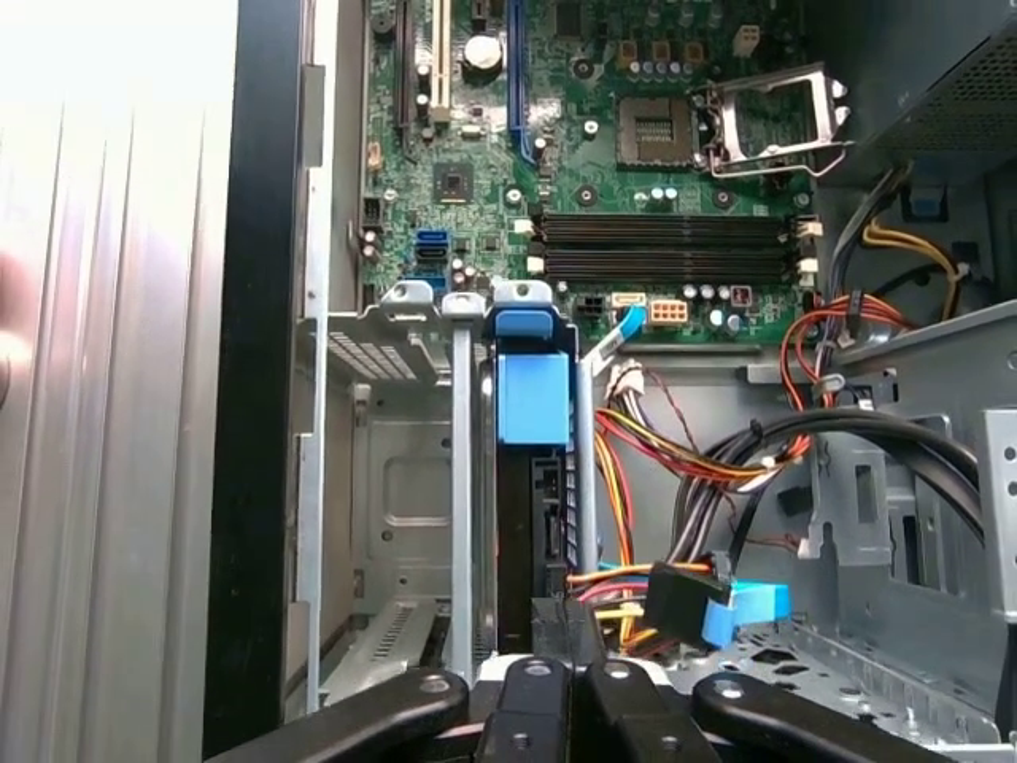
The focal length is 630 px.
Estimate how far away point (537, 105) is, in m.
0.351
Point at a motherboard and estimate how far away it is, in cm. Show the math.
Position in the image: (537, 135)
Endpoints: (366, 172), (793, 172)
Apparent span = 793 − 366 = 427 px
Physical span ≈ 23.4 cm
Distance = focal length × physical span ÷ apparent span = 630 × 23.4 ÷ 427 = 34.5 cm
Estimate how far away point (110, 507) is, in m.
0.332
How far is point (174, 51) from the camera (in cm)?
36.4
